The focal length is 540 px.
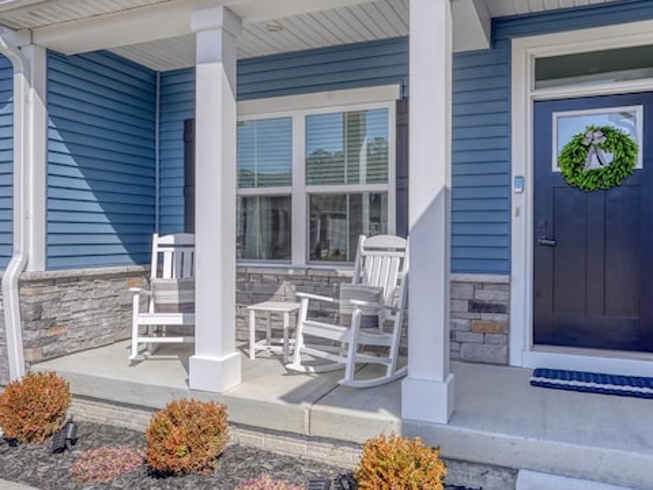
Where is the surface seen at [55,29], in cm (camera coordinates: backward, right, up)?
(-371, -190, 151)

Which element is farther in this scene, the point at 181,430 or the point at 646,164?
the point at 646,164

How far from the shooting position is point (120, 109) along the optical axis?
15.2ft

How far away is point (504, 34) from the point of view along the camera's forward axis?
385cm

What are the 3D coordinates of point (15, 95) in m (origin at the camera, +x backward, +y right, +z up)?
(-3.85, -2.26, 1.08)

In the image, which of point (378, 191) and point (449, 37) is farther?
point (378, 191)

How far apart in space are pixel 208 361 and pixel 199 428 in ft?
1.72

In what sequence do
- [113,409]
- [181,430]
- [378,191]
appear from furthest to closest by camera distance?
[378,191] → [113,409] → [181,430]

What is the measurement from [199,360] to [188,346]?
53.6 inches

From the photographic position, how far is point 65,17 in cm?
354

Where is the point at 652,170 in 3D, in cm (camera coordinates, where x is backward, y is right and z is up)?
(-361, 213, 49)

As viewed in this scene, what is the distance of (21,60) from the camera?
3.81 metres

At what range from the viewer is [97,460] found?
300 cm

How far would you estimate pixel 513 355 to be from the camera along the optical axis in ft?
12.7

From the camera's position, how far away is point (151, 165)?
16.4 ft

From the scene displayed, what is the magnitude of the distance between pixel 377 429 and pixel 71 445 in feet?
6.15

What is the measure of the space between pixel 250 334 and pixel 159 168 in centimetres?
207

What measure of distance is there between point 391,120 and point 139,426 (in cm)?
285

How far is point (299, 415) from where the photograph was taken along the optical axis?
2.94 metres

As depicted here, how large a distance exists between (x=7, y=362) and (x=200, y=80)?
2539 millimetres

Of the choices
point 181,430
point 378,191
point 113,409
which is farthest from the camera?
point 378,191

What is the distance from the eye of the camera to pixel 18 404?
3213 millimetres

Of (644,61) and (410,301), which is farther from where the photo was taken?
(644,61)
